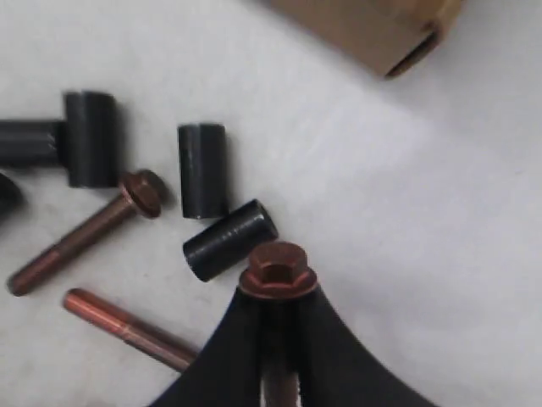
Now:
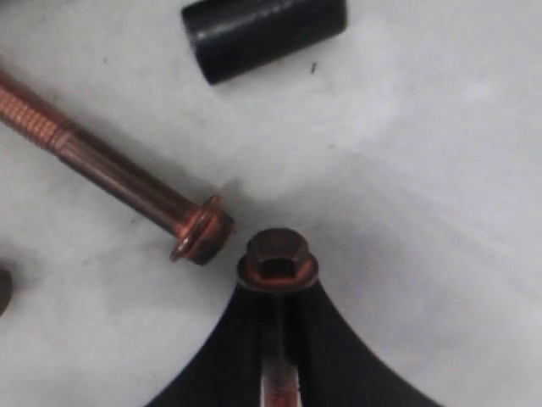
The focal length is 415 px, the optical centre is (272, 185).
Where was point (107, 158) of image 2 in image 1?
[152, 337]
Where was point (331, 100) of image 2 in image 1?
hidden
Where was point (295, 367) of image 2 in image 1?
on the gripper
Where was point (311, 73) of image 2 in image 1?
hidden
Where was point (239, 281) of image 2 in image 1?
on the gripper
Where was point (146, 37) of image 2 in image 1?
[168, 258]
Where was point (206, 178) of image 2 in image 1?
hidden
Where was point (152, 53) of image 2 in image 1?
[173, 266]
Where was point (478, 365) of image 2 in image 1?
out of view
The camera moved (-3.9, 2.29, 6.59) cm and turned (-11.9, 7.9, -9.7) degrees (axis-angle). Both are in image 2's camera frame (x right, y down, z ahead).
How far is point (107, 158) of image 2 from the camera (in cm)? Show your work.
Match in image 1: (152, 337)
Lens distortion: small
With the camera's turn undone = (152, 337) rotated by (11.9, -7.9, 9.7) degrees = (77, 224)
Disparity in y = 224 - 158 = 66 px
Pixels from centre = 224 - 185 = 39 px
Depth = (focal length * move down - pixels from centre * move ahead) / disparity = (415 * 2.29 - 39 * 6.59) / 66 = (950.35 - 257.01) / 66 = 693.34 / 66 = 10.5 cm
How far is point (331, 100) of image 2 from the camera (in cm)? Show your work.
Match in image 1: hidden, so can't triangulate
Depth by eye ≈ 12.1 cm
